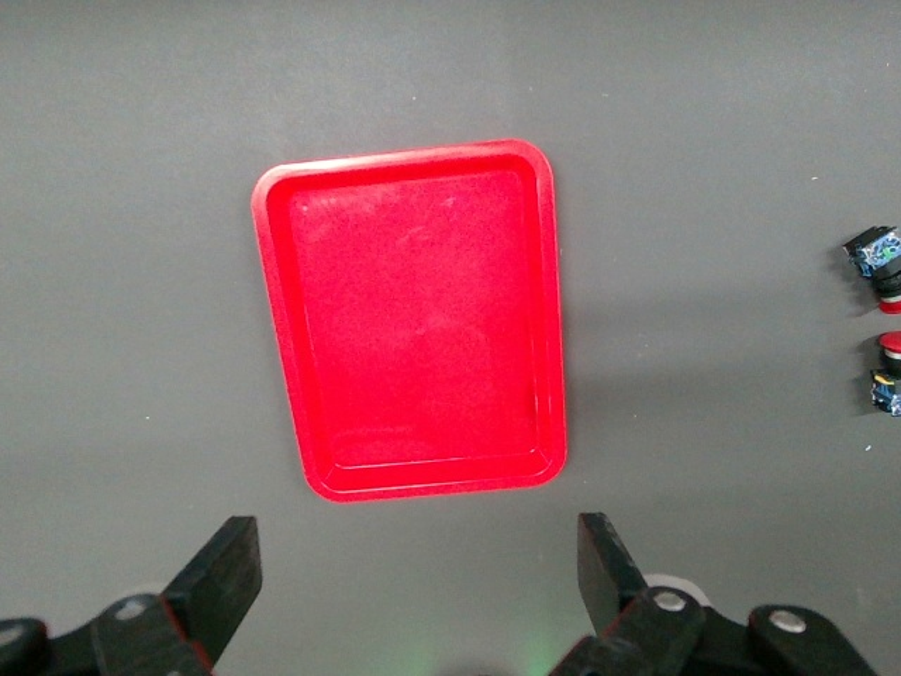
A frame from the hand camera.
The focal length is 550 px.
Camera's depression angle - 75°
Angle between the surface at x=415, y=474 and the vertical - 27°
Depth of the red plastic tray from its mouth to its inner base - 2.4 cm
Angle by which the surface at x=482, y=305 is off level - 0°
